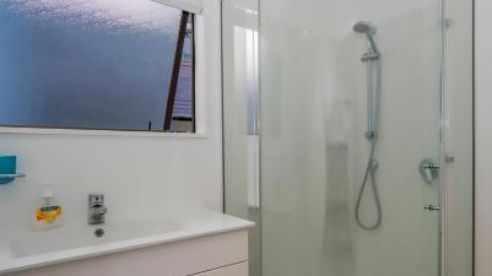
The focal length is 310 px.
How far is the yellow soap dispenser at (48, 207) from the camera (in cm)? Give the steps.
Endpoints: (51, 186), (39, 228)
Real span: about 17.4 cm
Apparent span = sqrt((51 - 39)^2 + (228 - 186)^2) = 44 px
Distance from the camera = focal length * real span / apparent span = 310 * 17.4 / 44 = 122.6 cm
